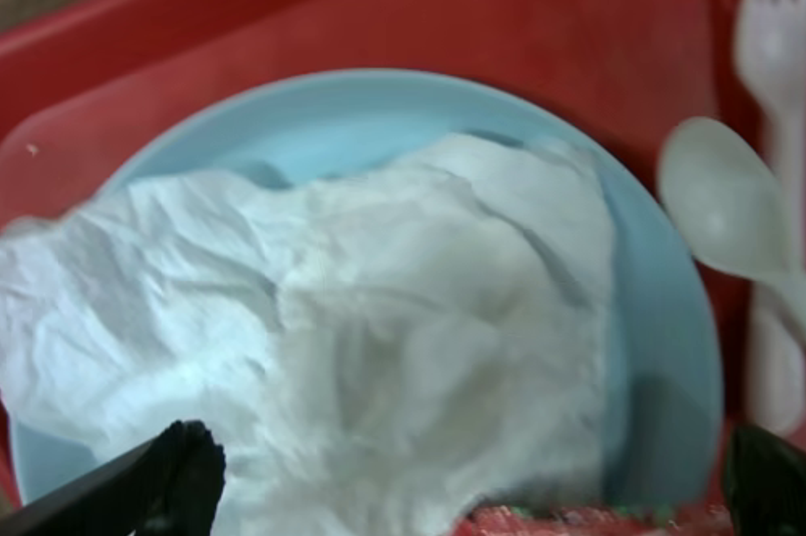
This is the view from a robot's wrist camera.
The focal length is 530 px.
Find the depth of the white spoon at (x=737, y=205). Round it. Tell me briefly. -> Depth: 6 inches.
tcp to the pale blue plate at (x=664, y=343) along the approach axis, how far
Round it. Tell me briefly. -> 2 inches more.
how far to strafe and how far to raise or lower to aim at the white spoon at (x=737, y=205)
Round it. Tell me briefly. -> Slide 3 inches right and 1 inch up.
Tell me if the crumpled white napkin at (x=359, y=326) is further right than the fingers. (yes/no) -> no
